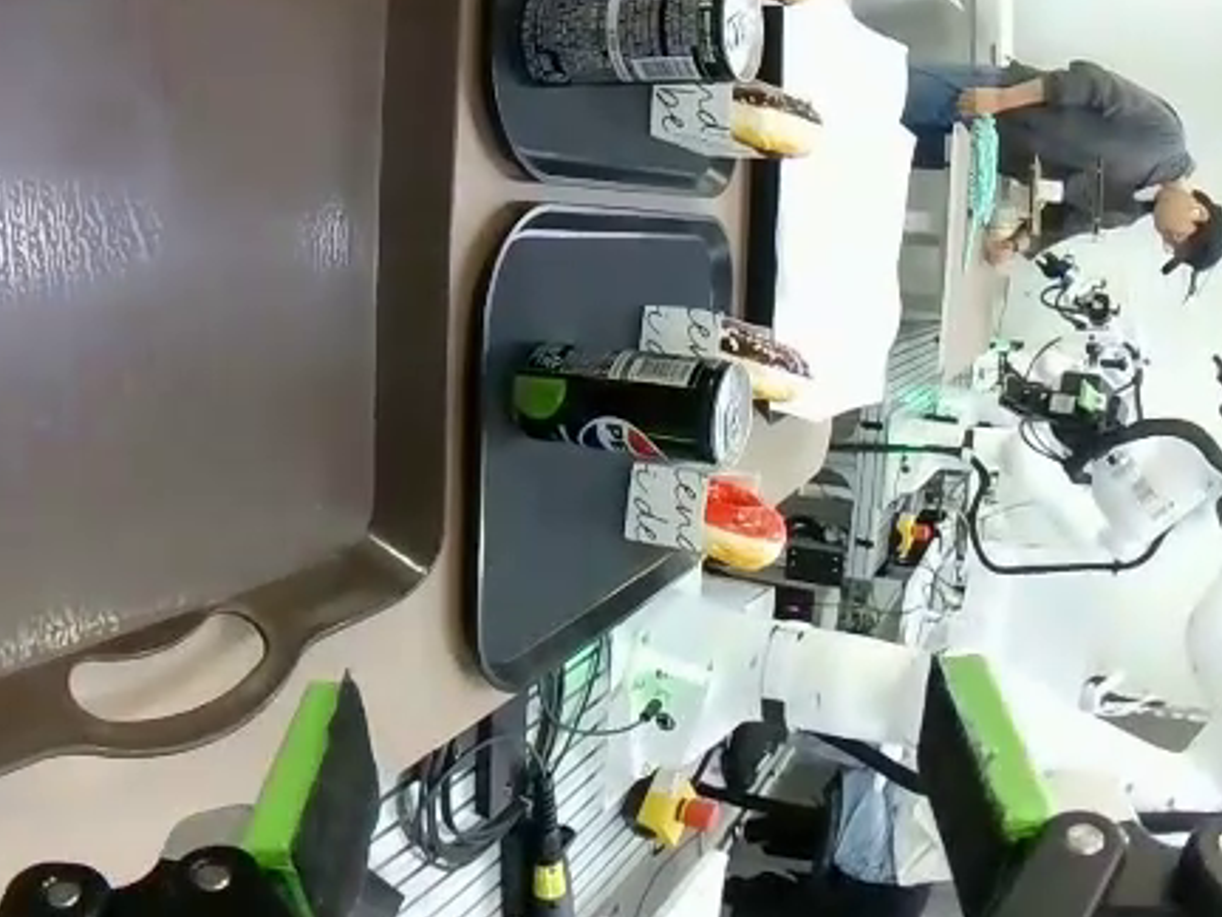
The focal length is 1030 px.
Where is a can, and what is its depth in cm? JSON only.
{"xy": [694, 26], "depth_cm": 43.6}
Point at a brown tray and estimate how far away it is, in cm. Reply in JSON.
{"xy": [91, 307], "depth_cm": 29.8}
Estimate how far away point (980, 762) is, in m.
0.10
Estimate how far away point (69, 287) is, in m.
0.29
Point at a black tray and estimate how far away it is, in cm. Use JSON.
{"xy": [575, 278], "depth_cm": 57.9}
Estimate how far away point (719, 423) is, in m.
0.47
